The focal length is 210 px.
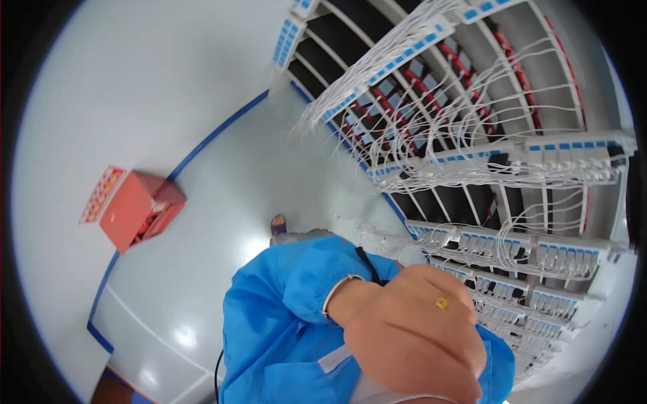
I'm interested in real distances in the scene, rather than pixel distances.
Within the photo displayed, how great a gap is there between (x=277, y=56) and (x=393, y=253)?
154.1 cm

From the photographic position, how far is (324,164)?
50.13 inches

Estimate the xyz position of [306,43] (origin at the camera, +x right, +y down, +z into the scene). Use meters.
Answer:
(-0.092, -0.663, 0.669)

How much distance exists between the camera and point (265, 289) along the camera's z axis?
0.265 meters

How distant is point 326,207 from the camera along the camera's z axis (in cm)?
136.8

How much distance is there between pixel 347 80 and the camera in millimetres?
507

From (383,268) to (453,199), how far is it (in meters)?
0.551

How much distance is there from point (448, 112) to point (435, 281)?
0.632m

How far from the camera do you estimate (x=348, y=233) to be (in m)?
1.459

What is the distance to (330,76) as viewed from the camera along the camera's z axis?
2.433 feet

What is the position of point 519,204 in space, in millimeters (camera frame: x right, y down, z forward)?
(802, 7, 587)

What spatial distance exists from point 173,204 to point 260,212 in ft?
1.782

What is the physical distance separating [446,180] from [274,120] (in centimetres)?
104.3

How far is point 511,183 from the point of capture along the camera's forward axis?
0.337 meters

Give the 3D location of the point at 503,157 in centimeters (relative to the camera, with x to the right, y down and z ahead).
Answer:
(47.9, -12.4, 40.1)

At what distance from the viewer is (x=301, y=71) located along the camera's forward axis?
85.1 centimetres

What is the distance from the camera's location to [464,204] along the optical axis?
2.685 ft
